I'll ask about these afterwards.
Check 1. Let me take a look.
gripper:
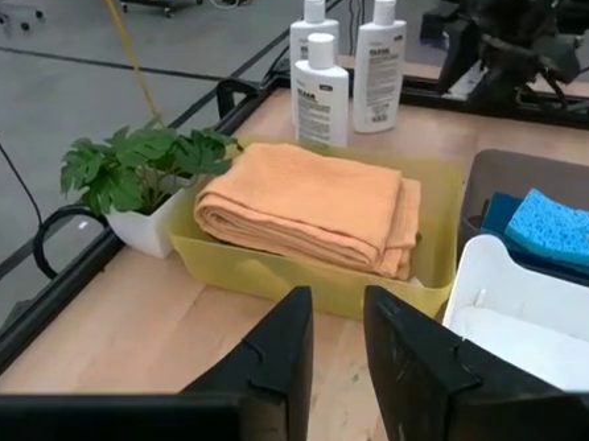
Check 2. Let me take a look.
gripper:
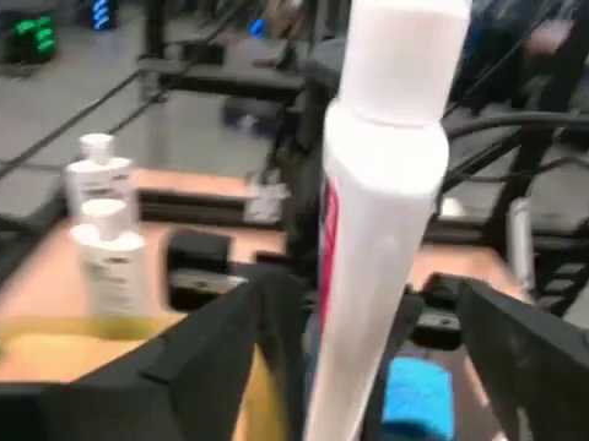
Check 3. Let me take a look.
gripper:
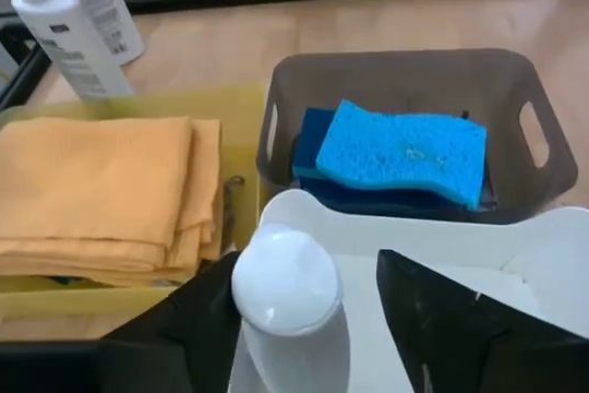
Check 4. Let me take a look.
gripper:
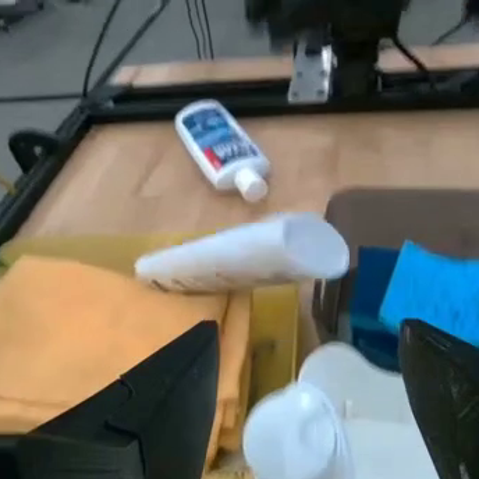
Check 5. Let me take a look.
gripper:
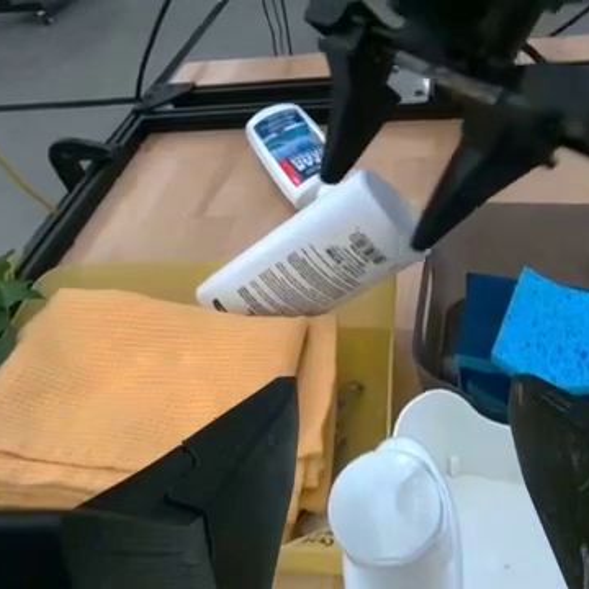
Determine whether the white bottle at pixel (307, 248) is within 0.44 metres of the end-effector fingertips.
yes
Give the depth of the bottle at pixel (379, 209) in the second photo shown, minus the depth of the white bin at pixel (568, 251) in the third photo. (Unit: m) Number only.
-0.115
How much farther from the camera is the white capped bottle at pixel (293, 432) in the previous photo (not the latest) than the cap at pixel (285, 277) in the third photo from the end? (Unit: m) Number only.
0.032
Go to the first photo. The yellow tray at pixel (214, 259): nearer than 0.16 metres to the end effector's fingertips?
no
